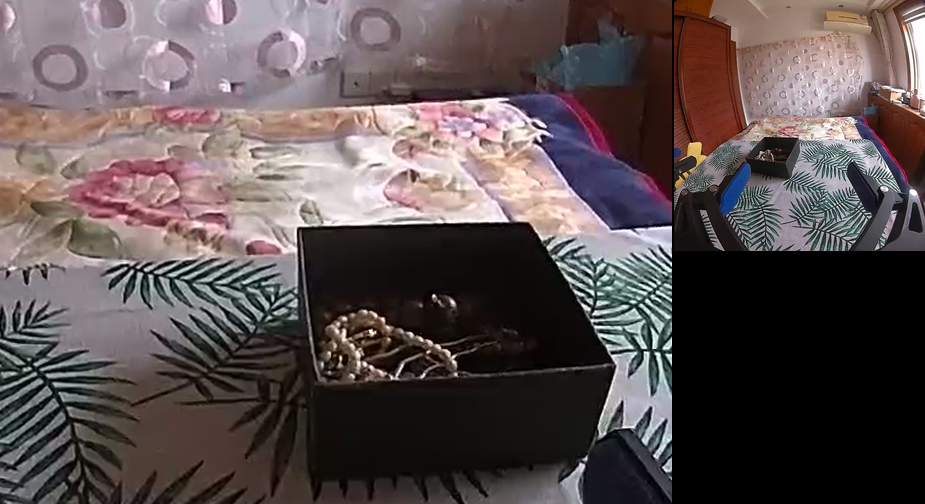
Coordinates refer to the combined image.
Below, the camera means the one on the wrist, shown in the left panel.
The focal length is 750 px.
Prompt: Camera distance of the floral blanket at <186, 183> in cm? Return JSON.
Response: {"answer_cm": 128.3}

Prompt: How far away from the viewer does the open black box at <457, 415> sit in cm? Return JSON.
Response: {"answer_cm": 29.7}

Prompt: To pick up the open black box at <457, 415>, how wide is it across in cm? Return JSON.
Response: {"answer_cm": 13.5}

